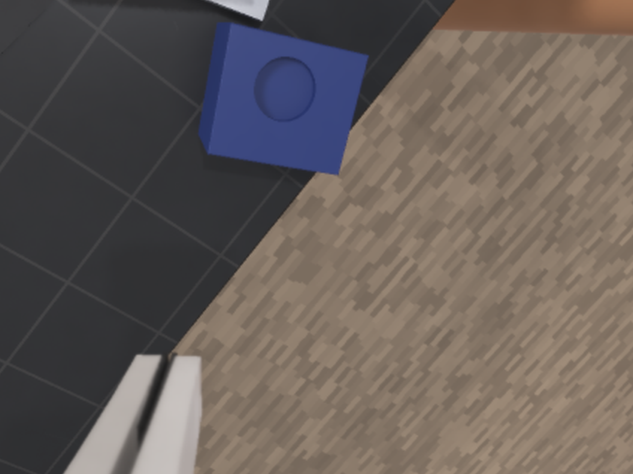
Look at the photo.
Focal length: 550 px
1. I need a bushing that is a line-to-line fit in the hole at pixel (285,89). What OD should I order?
Approximately 1 in.
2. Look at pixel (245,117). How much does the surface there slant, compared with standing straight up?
Approximately 90°.
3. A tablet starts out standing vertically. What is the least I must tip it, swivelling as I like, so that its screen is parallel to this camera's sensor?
Approximately 63°.
